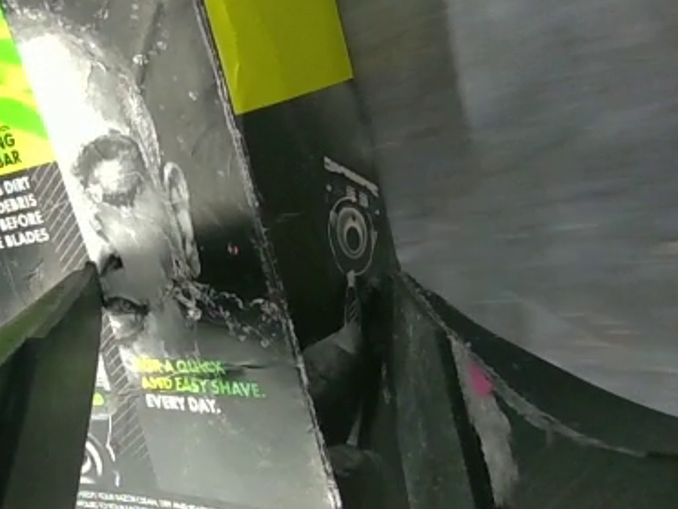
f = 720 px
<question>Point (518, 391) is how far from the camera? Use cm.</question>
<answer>about 9.0 cm</answer>
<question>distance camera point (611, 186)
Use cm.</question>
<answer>about 14.8 cm</answer>
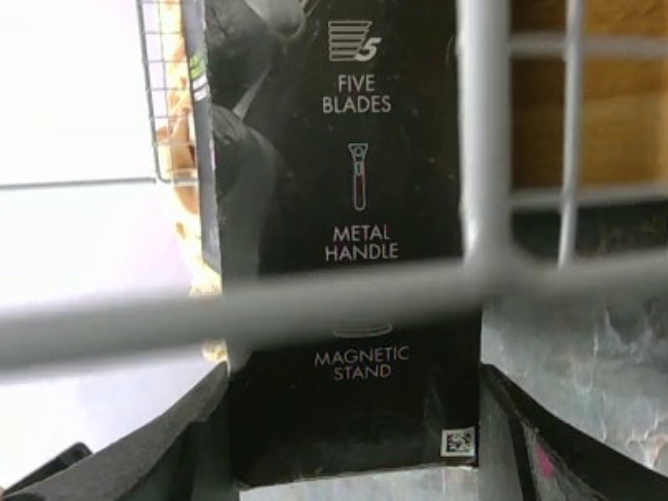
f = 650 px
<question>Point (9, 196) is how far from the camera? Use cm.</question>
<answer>about 73.7 cm</answer>
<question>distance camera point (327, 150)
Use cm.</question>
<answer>about 11.8 cm</answer>
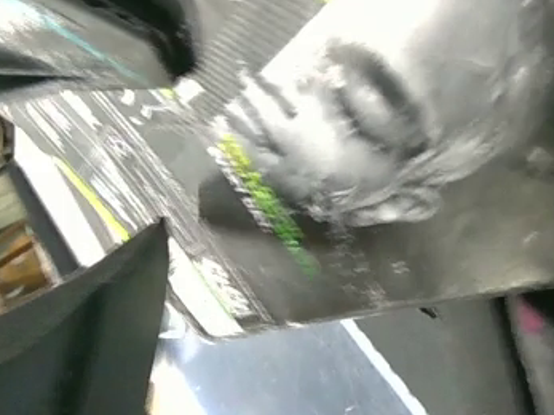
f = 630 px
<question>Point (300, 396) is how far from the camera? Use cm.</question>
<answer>about 36.8 cm</answer>
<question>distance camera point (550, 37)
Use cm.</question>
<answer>about 6.4 cm</answer>
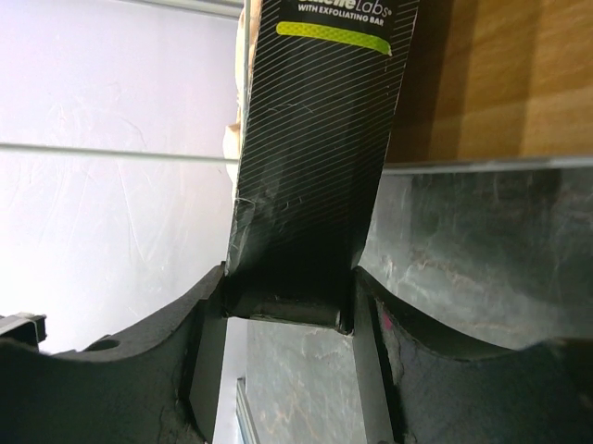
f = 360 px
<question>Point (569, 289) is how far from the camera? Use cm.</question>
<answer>about 11.7 cm</answer>
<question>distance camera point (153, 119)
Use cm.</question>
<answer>about 63.1 cm</answer>
